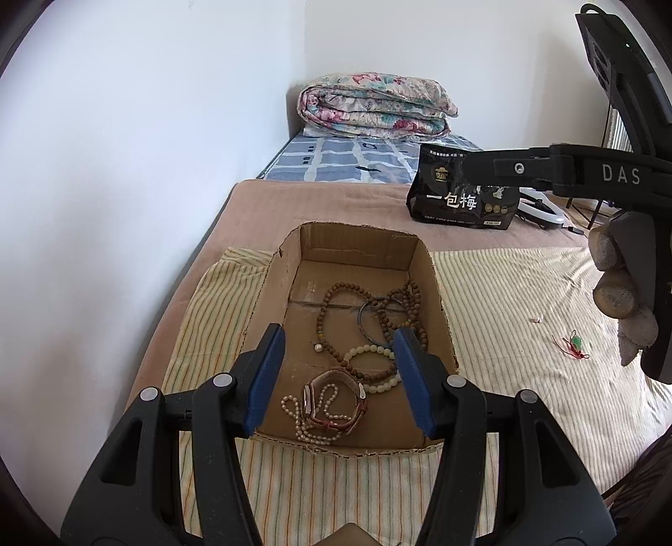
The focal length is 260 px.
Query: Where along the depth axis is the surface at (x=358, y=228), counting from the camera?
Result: 331 millimeters
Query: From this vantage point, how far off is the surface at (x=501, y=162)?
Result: 96 millimeters
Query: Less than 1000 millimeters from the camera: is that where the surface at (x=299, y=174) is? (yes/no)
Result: yes
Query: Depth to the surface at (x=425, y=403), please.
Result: 68 millimeters
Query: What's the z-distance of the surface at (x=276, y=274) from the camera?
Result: 279 millimeters
